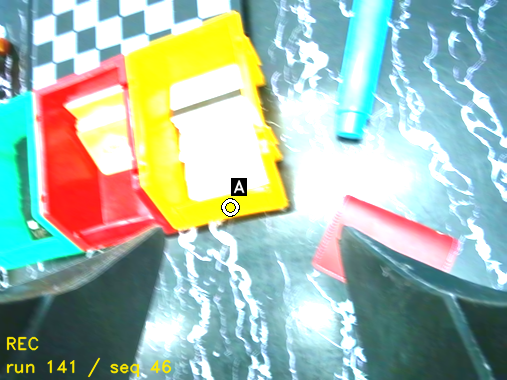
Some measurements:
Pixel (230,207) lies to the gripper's left.
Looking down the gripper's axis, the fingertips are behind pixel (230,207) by 10.3 cm.
